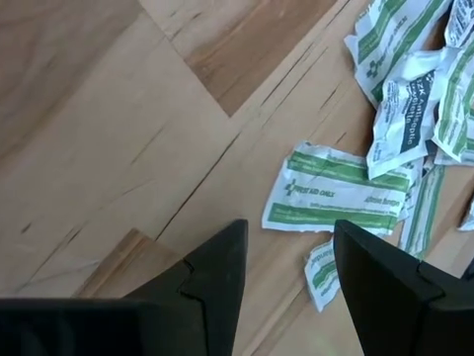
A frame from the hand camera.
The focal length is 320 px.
**Is the green-and-white strip found on the right side of the jaws from the camera's view?**
Yes

**If the gripper moves 2 inches in the direction it points, is it still short of the green-and-white strip, or not?**
No

